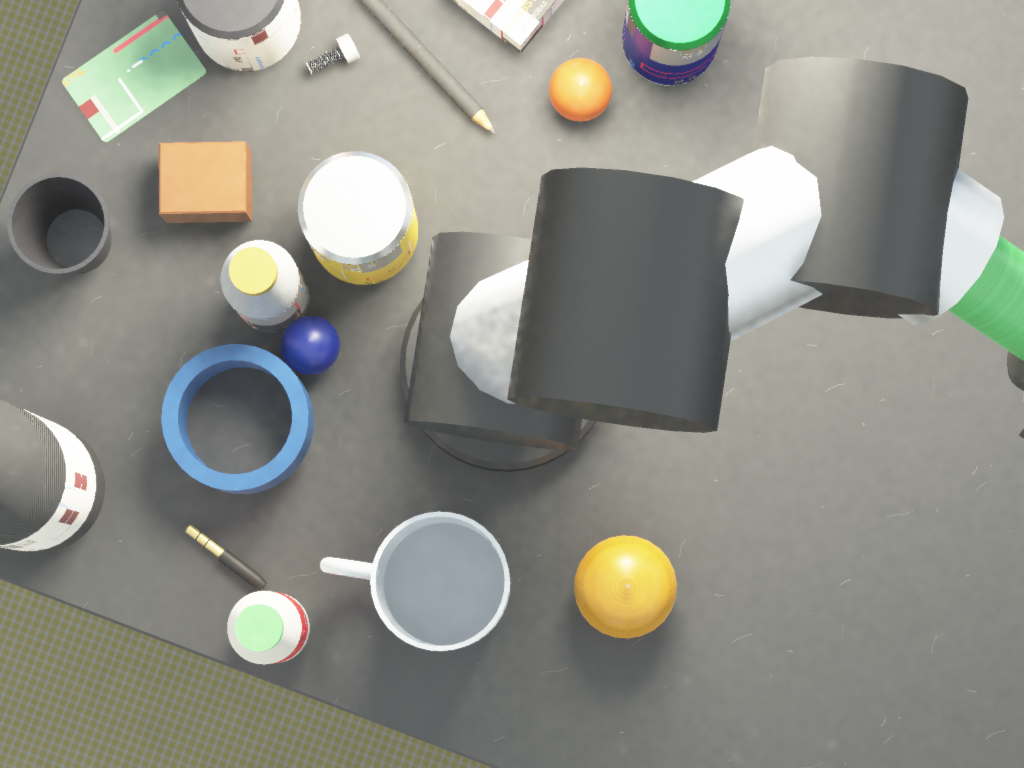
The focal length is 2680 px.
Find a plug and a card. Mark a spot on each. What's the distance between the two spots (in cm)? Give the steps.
Plug: pixel (228, 559), depth ~ 180.6 cm
Card: pixel (134, 76), depth ~ 184.6 cm
Offset across the image ~ 33.7 cm
Depth offset = 184.6 - 180.6 = 4.0 cm
Straight-line distance = sqrt(offset across the image**2 + depth offset**2) = sqrt(33.7**2 + 4.0**2) = 33.9 cm
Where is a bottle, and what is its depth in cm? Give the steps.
Pixel: (268, 627)
Edge pixels: (268, 591), (268, 663)
Apparent size = 663 - 591 = 72 px
True size ~ 4.6 cm
Depth = focal length * true size / apparent size = 2680 * 4.6 / 72 = 171.2 cm
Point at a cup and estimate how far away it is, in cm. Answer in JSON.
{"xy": [60, 224], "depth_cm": 183.3}
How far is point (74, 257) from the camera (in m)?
1.831
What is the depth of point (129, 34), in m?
1.849
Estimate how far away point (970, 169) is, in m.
1.838
